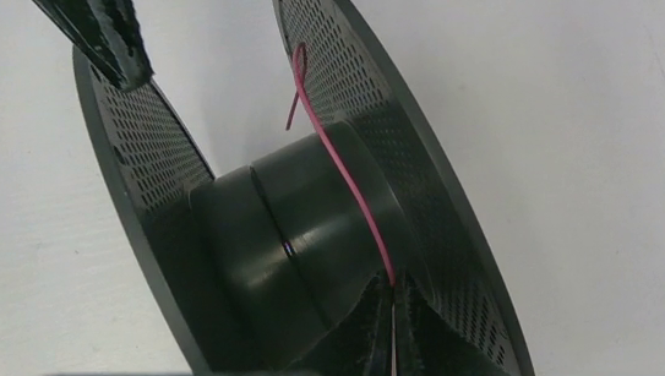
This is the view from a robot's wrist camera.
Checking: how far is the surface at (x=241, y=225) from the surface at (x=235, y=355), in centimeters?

4.0 centimeters.

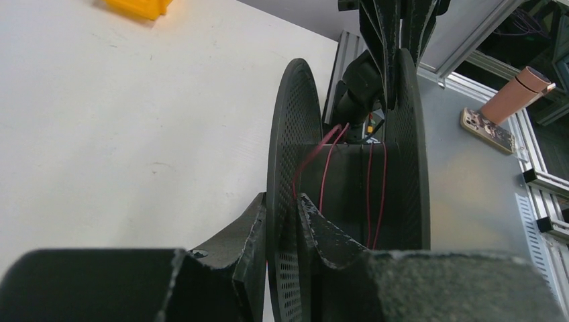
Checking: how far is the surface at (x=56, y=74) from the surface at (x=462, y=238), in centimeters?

76.5 centimeters.

